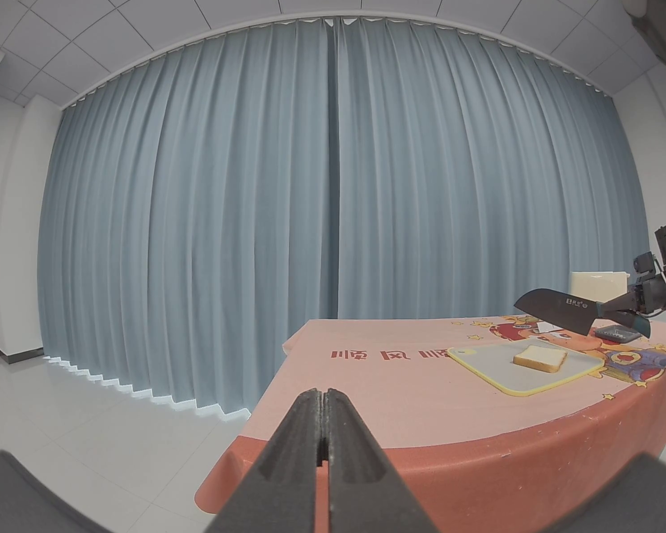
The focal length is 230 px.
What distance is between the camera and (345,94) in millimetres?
1220

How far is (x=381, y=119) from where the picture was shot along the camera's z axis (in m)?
1.23

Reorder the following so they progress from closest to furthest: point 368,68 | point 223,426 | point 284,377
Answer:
point 284,377 → point 223,426 → point 368,68

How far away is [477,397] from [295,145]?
1362mm

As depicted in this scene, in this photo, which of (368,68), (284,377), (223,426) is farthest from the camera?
(368,68)

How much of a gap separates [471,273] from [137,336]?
2169mm

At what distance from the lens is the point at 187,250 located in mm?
1240

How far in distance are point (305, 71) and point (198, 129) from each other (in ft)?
2.63

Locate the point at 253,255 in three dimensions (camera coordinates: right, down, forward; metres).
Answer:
(-0.432, -0.064, 1.224)

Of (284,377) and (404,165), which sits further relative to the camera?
(404,165)

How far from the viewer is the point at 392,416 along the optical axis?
217mm

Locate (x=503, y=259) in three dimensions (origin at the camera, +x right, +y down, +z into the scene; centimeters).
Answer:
(101.1, -4.8, 121.7)

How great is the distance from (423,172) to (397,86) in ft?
2.07

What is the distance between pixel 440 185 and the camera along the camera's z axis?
1.24 m

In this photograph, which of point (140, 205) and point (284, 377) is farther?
point (140, 205)

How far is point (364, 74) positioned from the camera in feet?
4.05

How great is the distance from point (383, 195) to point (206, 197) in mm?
1040

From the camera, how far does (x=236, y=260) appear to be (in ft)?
4.14

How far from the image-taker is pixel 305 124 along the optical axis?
1.24 m

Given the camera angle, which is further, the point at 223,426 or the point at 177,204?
the point at 177,204

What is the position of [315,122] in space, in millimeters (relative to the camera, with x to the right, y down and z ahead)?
(-91, -841, 1227)

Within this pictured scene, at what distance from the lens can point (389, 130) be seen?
1264 mm

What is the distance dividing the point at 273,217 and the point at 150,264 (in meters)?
0.89
